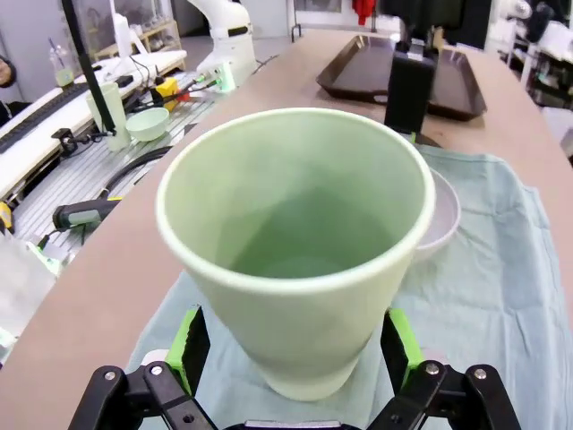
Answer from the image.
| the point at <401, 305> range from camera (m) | 0.232 |
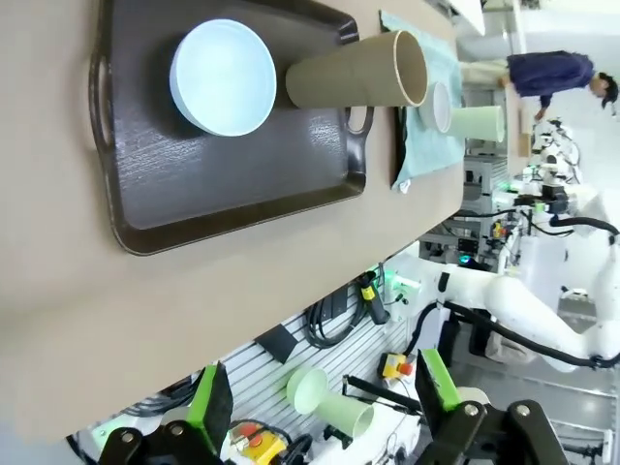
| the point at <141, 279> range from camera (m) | 0.321 |
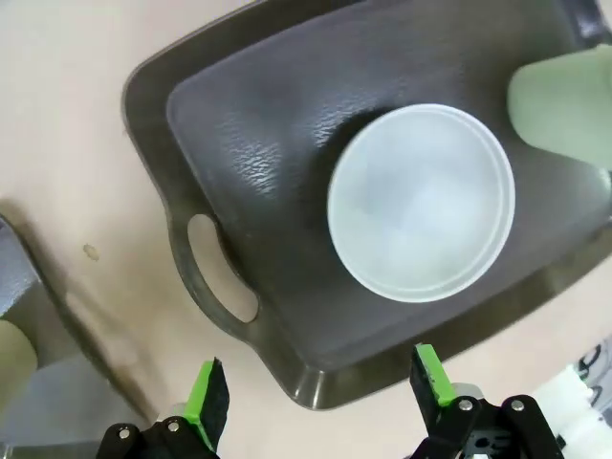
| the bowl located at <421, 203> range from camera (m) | 0.225 |
